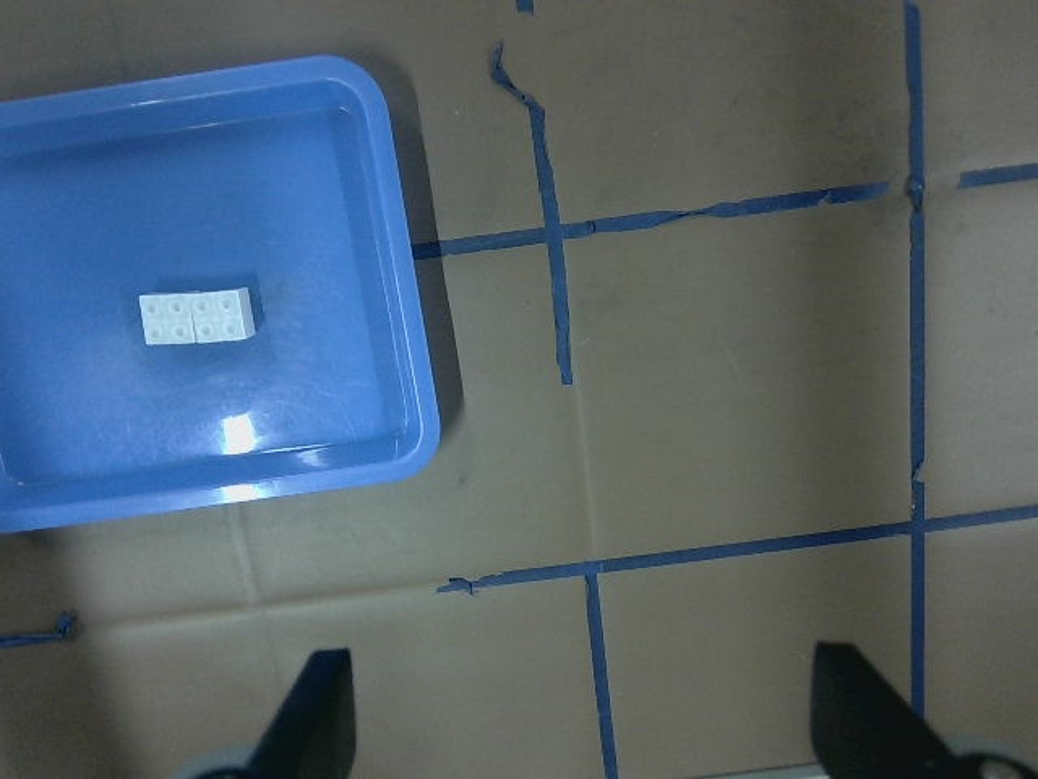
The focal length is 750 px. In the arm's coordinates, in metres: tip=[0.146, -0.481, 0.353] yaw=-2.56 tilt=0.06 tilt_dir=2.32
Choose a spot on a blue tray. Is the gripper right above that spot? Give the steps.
Blue tray: pixel (244, 177)
Going straight down, the gripper lands at: (535, 386)
Error right in the picture ≈ -0.183 m
Error up in the picture ≈ 0.140 m
Picture right, in the arm's axes = (cos(yaw), sin(yaw)) = (cos(-2.56), sin(-2.56)) = (-0.836, -0.549)
Picture up, in the arm's axes = (-sin(yaw), cos(yaw)) = (0.549, -0.836)
Move = error right · picture right + error up · picture up = -0.183 · (-0.836, -0.549) + 0.140 · (0.549, -0.836) = (0.230, -0.017) m
Goal = tip + move = (0.146, -0.481) + (0.230, -0.017) = (0.376, -0.498) m
Distance to move = √(0.230² + (-0.017)²) = 0.231 m
Lined up (within 0.02 m)? 0.231 ≥ 0.02, so no
